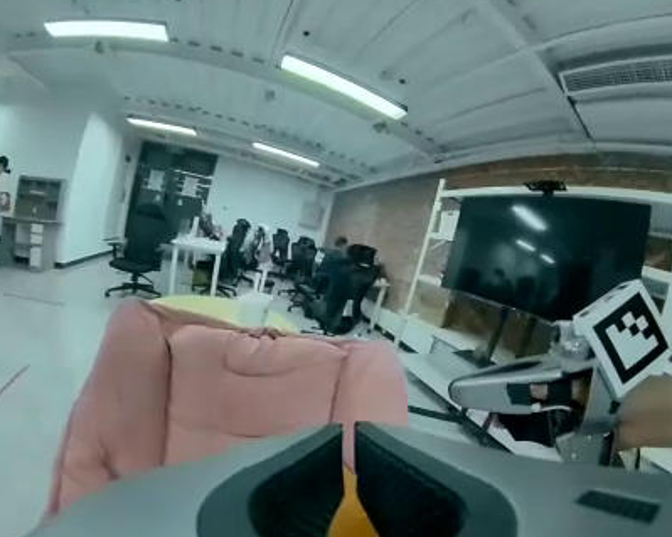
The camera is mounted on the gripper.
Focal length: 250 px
### I'd like the distance from the camera to the chair near x=236, y=386. Give it in cm.
45

### What's the distance from my viewpoint to pixel x=337, y=110, in cm?
310

### Pixel x=553, y=320 is how far from the camera, in cm?
105

### Need to know the nearer one: pixel x=288, y=319 or pixel x=251, y=177.
pixel x=288, y=319

### Depth check: which is nearer the camera, pixel x=337, y=123 or pixel x=290, y=170?
pixel x=337, y=123

